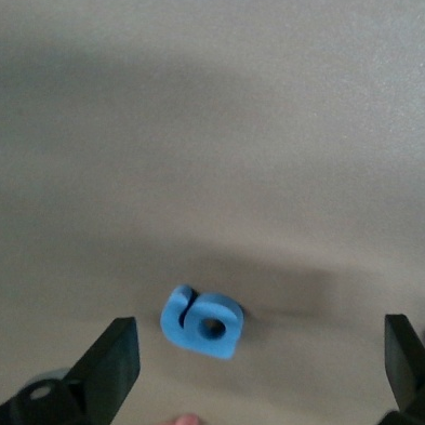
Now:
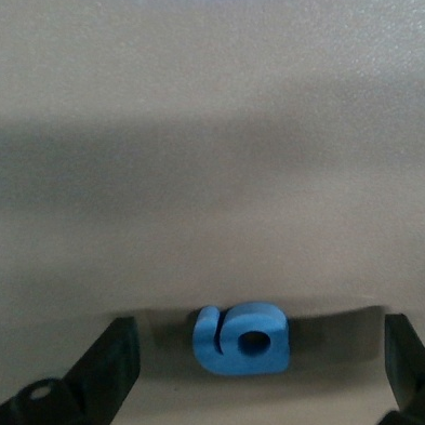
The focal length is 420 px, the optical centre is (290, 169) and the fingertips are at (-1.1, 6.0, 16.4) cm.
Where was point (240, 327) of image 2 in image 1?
[205, 312]
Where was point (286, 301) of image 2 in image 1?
[248, 304]
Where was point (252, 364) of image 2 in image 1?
[204, 345]
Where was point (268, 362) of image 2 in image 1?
[218, 348]
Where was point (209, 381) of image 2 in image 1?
[164, 344]
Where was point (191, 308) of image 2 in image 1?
[171, 282]
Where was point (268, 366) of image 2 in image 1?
[217, 350]
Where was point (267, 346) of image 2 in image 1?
[222, 335]
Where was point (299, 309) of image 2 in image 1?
[256, 313]
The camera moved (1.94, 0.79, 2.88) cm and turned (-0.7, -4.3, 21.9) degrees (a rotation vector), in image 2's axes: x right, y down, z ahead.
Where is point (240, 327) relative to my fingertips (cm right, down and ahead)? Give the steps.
Same point in image 1: (205, 312)
Lens distortion: small
Corrected for the turn = (205, 312) rotated by (0.7, 4.3, -21.9) degrees = (294, 321)
Disparity in x = 294 - 240 = 54 px
Pixels from centre = 294 - 290 = 4 px
Depth = (focal length · move right - pixels from centre · move ahead) / disparity = (420 · 1.94 - 4 · 2.88) / 54 = (814.8 - 11.52) / 54 = 803.28 / 54 = 14.9 cm
Right of the camera = (x - centre x) · depth / focal length = (240 - 290) · 14.9 / 420 = -1.8 cm
Down from the camera = (y - centre y) · depth / focal length = (327 - 169) · 14.9 / 420 = 5.6 cm
Offset = (right, down, depth) - fingertips = (-1.8, 5.6, 14.9) - (-1.1, 6.0, 16.4) = (-0.7, -0.4, -1.5) cm
Would closing now pinch that exact spot? yes
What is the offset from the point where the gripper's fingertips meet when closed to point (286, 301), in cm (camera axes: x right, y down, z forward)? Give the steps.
Same point in image 1: (248, 304)
Lens distortion: small
Corrected for the turn = (248, 304) rotated by (0.7, 4.3, -21.9) degrees = (331, 298)
Disparity in x = 331 - 286 = 45 px
Pixels from centre = 331 - 290 = 41 px
Depth = (focal length · move right - pixels from centre · move ahead) / disparity = (420 · 1.94 - 41 · 2.88) / 45 = (814.8 - 118.08) / 45 = 696.72 / 45 = 15.5 cm
Right of the camera = (x - centre x) · depth / focal length = (286 - 290) · 15.5 / 420 = -0.1 cm
Down from the camera = (y - centre y) · depth / focal length = (301 - 169) · 15.5 / 420 = 4.9 cm
Offset = (right, down, depth) - fingertips = (-0.1, 4.9, 15.5) - (-1.1, 6.0, 16.4) = (1.0, -1.1, -0.9) cm
Would closing now pinch that exact spot? maybe
